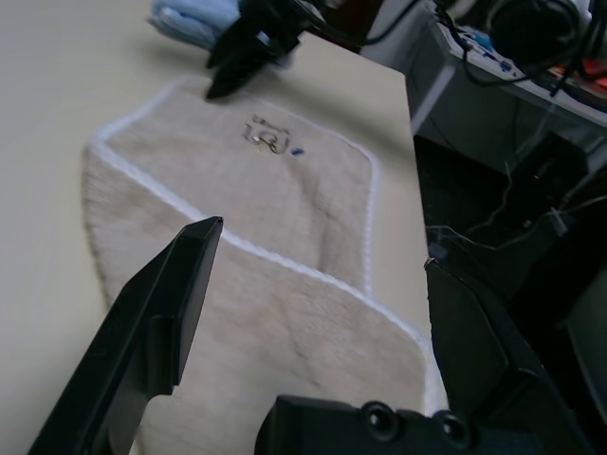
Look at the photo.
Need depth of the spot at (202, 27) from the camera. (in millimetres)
432 mm.
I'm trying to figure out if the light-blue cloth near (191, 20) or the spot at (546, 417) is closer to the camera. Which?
The spot at (546, 417).
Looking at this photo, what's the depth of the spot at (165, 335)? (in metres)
0.079 m.
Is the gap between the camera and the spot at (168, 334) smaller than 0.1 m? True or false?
True.
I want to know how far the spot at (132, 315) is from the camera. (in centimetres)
7.6 cm.
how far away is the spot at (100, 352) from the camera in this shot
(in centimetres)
6.7 cm.
